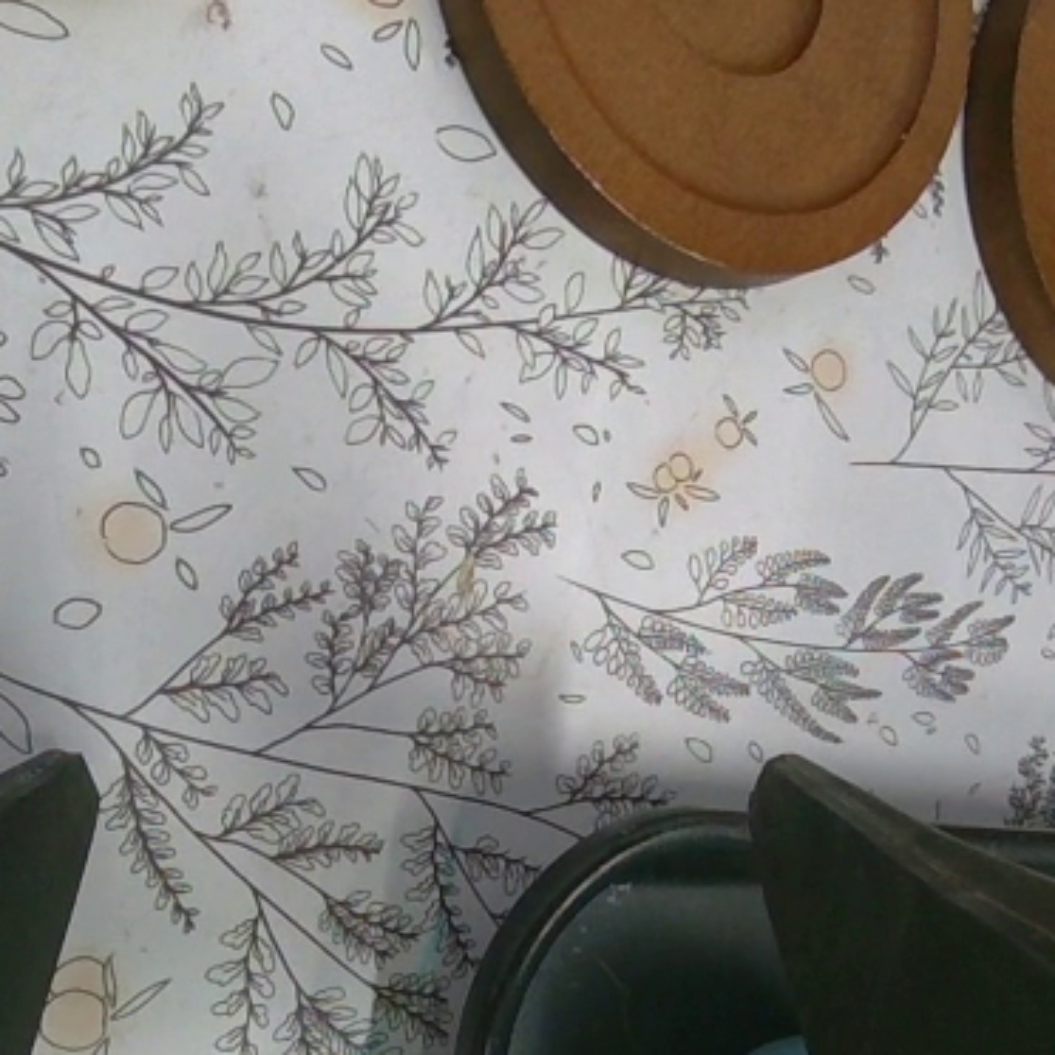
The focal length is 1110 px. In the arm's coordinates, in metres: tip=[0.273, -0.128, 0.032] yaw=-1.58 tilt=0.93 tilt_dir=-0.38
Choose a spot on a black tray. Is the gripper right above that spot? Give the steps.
Black tray: at (631, 979)
Where the gripper would land: (351, 758)
Gap right in the image ≈ 0.052 m
Gap up in the image ≈ -0.043 m
Image right, in the arm's axes = (cos(yaw), sin(yaw)) = (cos(-1.58), sin(-1.58)) = (-0.009, -1.000)
Image up, in the arm's axes = (-sin(yaw), cos(yaw)) = (1.000, -0.009)
Move = gap right * image right + gap up * image up = 0.052 * (-0.009, -1.000) + (-0.043) * (1.000, -0.009) = (-0.043, -0.052) m
New position = tip + move = (0.273, -0.128) + (-0.043, -0.052) = (0.230, -0.180) m
Length of the move = sqrt((-0.043)^2 + (-0.052)^2) = 0.067 m
Lined up (within 0.02 m)? 0.067 >= 0.02, so no
